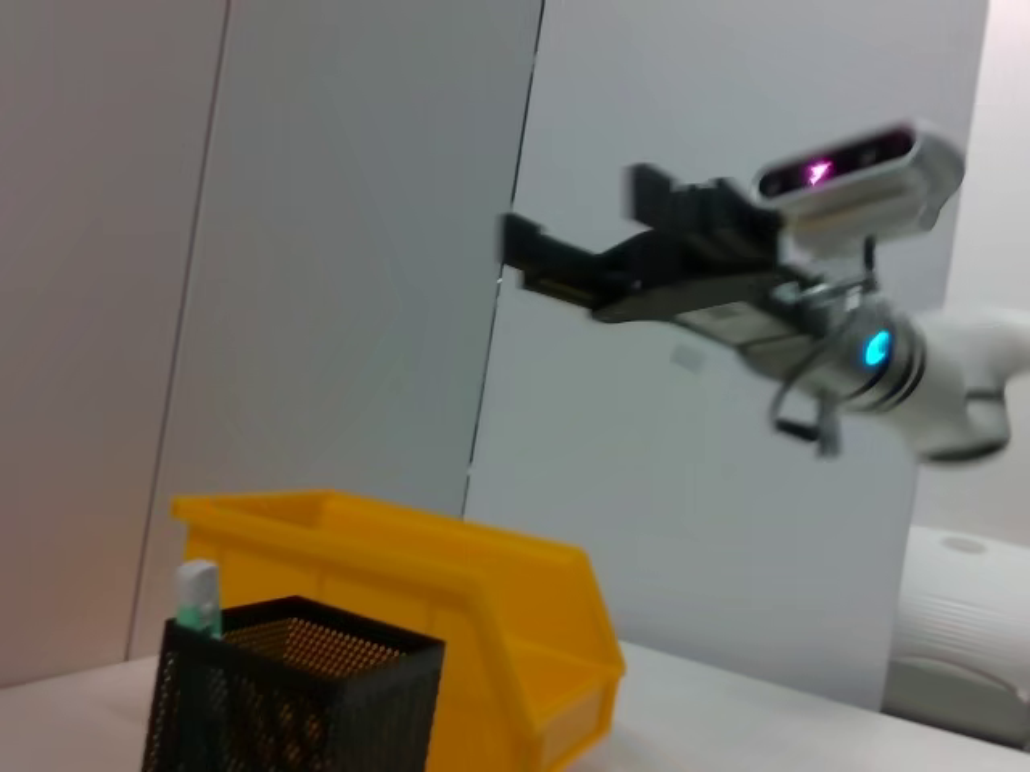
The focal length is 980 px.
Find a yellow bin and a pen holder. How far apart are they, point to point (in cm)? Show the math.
Yellow bin: pixel (482, 611), depth ≈ 44.2 cm
Pen holder: pixel (288, 692), depth ≈ 30.8 cm
Offset across the image ≈ 5.8 cm
Depth offset = 44.2 - 30.8 = 13.4 cm
Distance = √(offset across the image² + depth offset²) = √(5.8² + 13.4²) = 14.6 cm
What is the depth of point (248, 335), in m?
0.674
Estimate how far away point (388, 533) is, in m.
0.612
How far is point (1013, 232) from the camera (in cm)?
259.4
